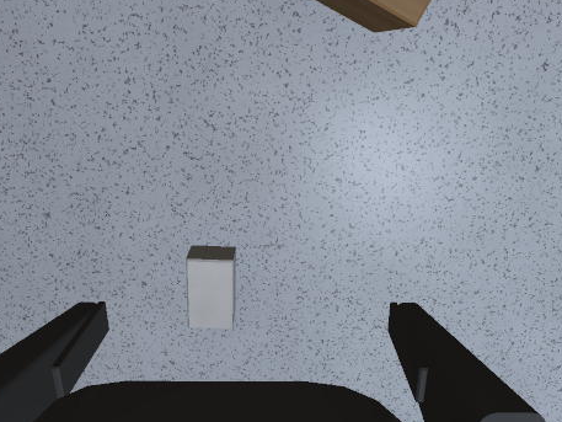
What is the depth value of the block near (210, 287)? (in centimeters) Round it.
26 centimeters
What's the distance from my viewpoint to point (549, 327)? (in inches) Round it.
12 inches
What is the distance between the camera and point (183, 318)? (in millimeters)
289 millimeters
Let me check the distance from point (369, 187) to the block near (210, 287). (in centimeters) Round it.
11 centimeters
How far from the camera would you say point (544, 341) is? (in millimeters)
298 millimeters
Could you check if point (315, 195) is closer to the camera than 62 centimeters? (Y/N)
Y
